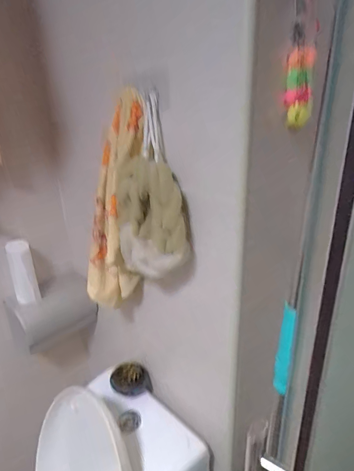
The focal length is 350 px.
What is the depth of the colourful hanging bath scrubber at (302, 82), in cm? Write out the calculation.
Edge pixels: (302, 45), (295, 128)
Actual span ≈ 12.1 cm
Apparent span = √((302 − 295)² + (128 − 45)²) = 83 px
Distance from the camera = focal length × actual span / apparent span = 350 × 12.1 / 83 = 51.0 cm
